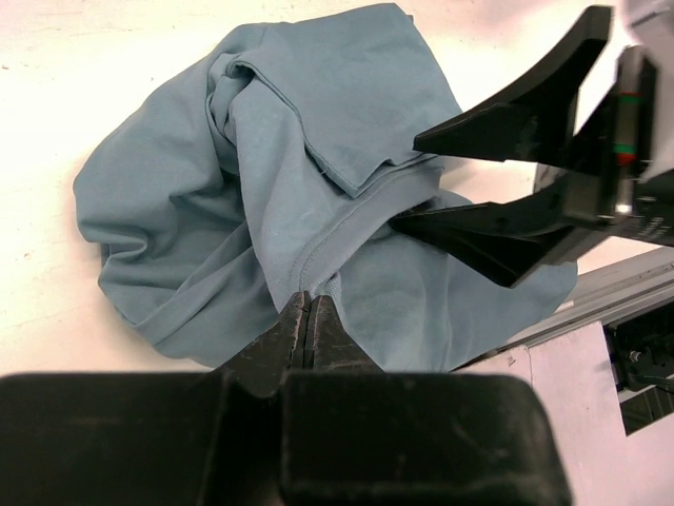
Q1. What's the depth to the spot at (121, 160)?
A1. 0.262 m

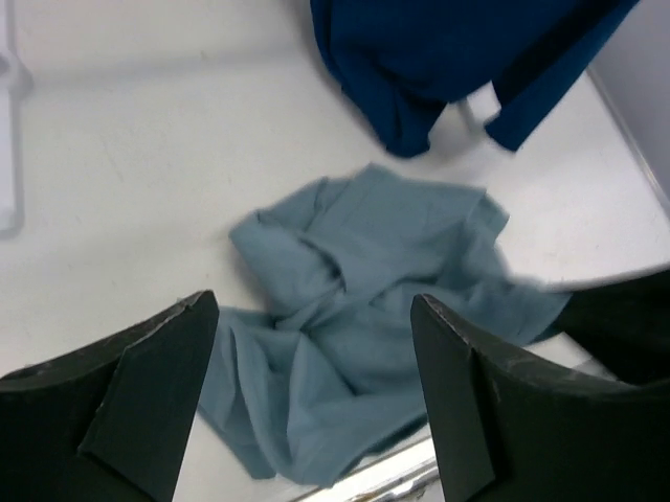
Q2. What's the depth to the spot at (235, 345)?
A2. 0.415 m

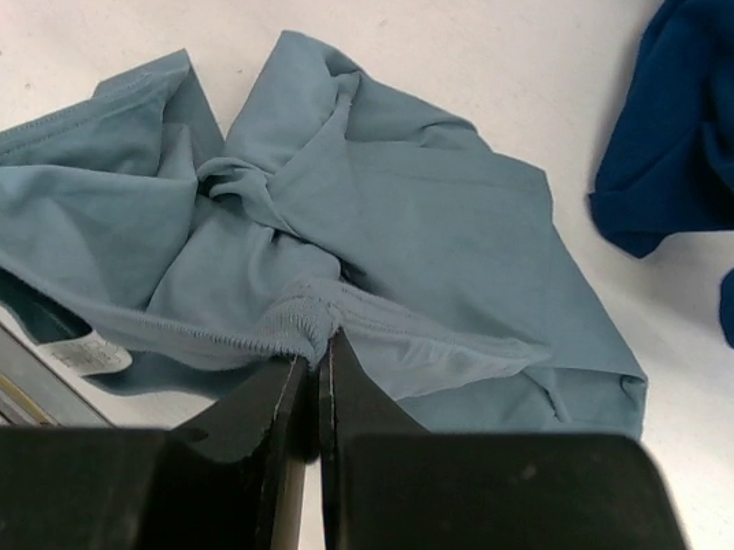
Q3. What's the depth to the spot at (181, 43)?
A3. 0.399 m

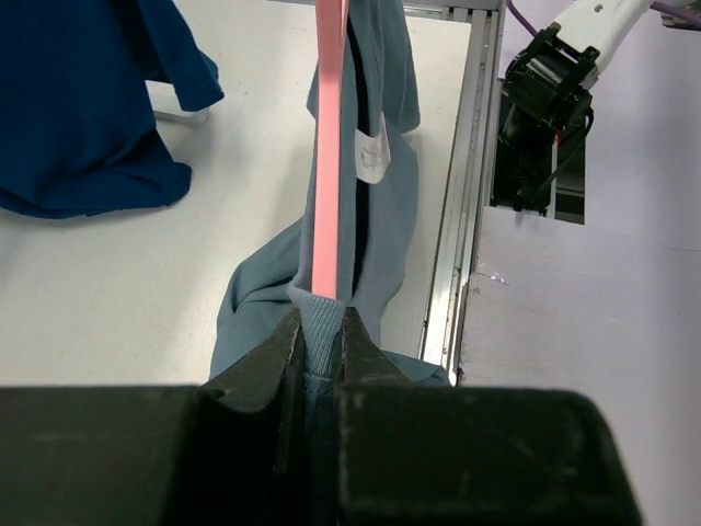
Q4. What's the depth to the spot at (517, 370)?
A4. 0.454 m

